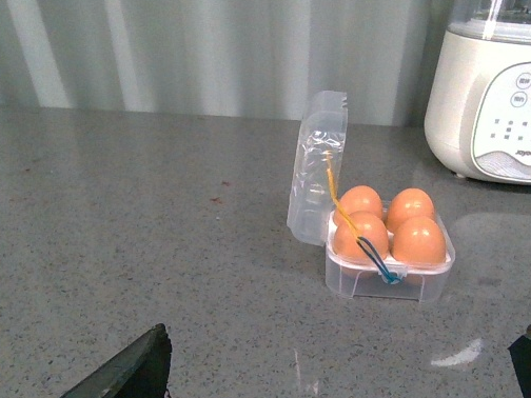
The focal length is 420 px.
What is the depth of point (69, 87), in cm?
73.8
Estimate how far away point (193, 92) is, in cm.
73.8
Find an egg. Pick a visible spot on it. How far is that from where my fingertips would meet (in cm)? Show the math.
Where the fingertips would meet: at (340, 340), depth ≈ 10.2 cm
Egg: at (411, 202), depth ≈ 35.0 cm
Forward = object depth - fingertip depth = 35.0 - 10.2 = 24.8 cm
Right of the fingertips ≈ 8.1 cm
Down from the fingertips ≈ -6.2 cm
Straight-line distance = √(forward² + right² + down²) = √(24.8² + 8.1² + (-6.2)²) = 26.8 cm
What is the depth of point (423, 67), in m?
0.704
